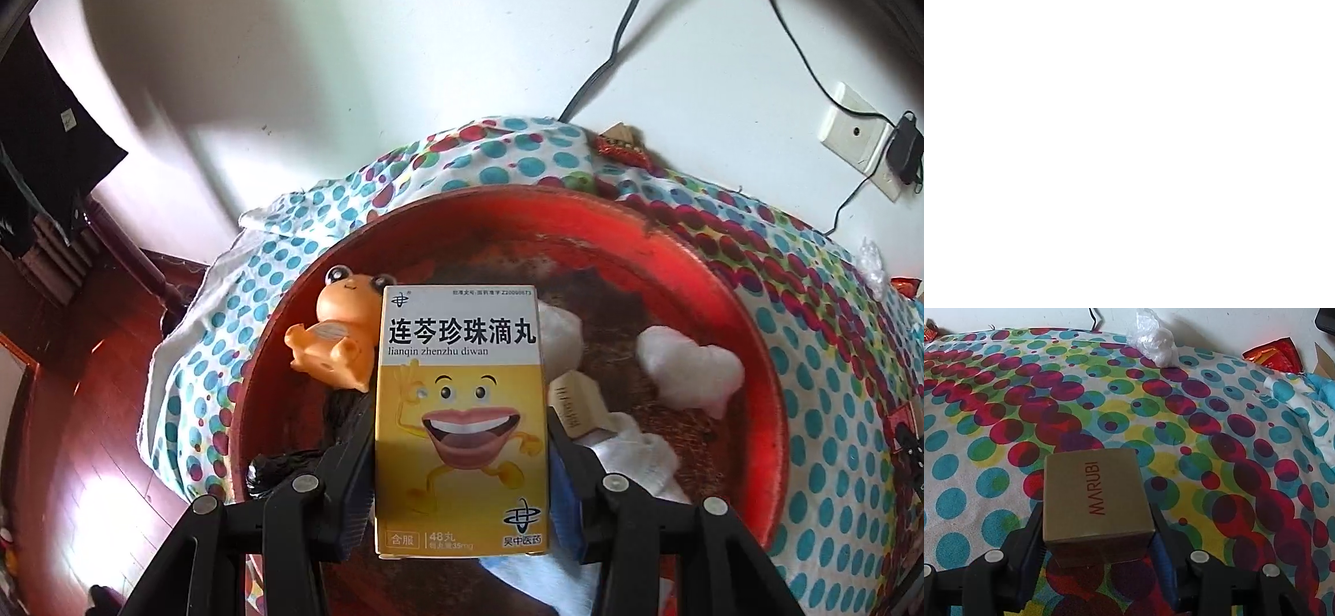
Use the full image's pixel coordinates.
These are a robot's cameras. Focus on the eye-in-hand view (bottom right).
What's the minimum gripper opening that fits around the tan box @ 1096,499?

Approx. 1.7 inches

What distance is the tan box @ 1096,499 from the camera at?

Approx. 4.0 inches

